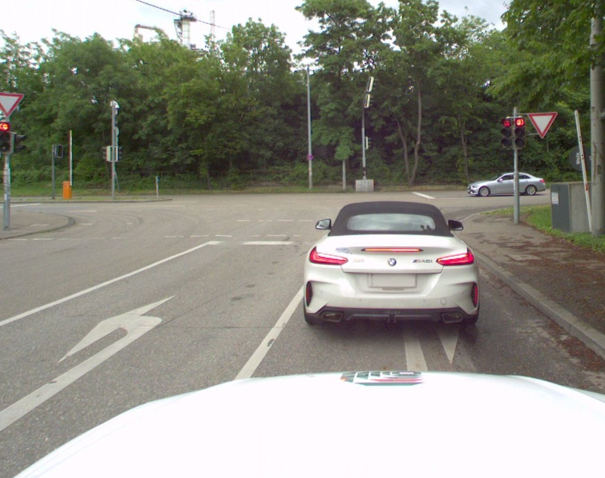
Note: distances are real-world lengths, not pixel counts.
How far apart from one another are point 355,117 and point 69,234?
28084 millimetres

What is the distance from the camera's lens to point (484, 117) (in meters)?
40.1

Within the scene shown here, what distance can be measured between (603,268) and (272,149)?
1532 inches

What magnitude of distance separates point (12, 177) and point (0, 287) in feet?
138

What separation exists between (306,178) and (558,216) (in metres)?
30.4

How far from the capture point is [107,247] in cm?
1240

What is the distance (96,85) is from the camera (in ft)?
134

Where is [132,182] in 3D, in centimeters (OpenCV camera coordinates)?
(-1363, -473, 4315)

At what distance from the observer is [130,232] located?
1573 cm

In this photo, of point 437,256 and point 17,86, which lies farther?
point 17,86

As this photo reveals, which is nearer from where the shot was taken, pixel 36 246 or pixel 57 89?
pixel 36 246

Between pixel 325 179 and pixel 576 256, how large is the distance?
33.2 m

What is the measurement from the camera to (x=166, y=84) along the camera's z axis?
1504 inches

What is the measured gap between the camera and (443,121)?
121 ft

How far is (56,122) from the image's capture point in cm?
4128

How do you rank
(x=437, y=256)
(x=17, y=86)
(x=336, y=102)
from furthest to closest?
1. (x=17, y=86)
2. (x=336, y=102)
3. (x=437, y=256)

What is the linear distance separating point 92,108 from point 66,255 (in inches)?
1242

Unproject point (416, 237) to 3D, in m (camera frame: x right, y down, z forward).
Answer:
(1.19, -0.02, 5.00)

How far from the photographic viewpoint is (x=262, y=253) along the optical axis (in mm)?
10842

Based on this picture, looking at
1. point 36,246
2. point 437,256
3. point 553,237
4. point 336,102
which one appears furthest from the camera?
point 336,102

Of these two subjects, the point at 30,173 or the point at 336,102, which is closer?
the point at 336,102

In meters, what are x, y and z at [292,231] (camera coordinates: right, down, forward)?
(-0.22, -0.24, 14.43)

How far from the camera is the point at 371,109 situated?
3930 cm
